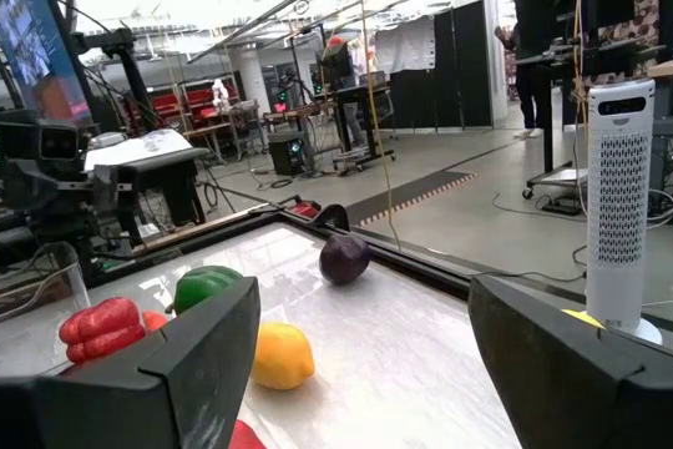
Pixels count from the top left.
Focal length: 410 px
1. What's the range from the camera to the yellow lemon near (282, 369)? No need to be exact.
Depth: 34 cm.
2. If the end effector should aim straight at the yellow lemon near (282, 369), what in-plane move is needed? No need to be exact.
Roughly 5 cm to the left and 18 cm down.
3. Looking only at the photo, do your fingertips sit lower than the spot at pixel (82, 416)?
No.
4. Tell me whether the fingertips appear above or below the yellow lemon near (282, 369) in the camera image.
In the camera image, the fingertips are above the yellow lemon near (282, 369).
